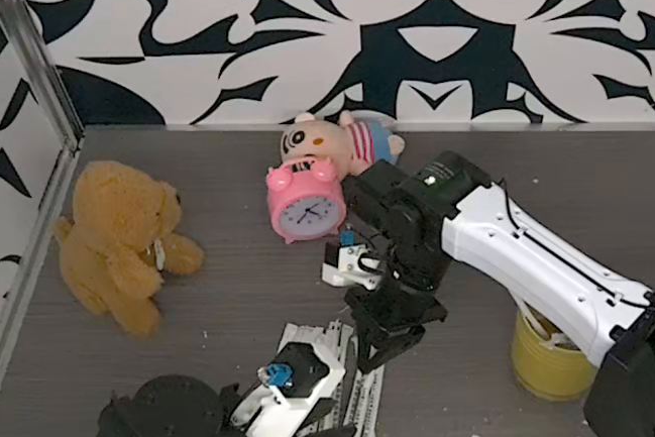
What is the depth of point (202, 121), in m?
1.261
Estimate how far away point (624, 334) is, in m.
0.583
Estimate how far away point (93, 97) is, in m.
1.219
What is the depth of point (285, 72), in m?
1.185
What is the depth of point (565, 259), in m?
0.628
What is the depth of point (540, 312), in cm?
64.2
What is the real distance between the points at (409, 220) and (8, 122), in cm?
72.0
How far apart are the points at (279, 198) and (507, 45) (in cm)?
42.1
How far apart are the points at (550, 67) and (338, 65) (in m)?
0.327
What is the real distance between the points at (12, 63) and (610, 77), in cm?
90.5
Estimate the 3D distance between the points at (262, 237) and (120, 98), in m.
0.365
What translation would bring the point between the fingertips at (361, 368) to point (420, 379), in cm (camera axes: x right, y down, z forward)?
6.7, 3.8, 11.2
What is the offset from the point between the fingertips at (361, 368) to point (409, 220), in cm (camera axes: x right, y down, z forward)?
5.2, -16.7, -17.0
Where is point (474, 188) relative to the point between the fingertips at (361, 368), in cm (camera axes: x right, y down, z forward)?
11.0, -19.6, -16.8
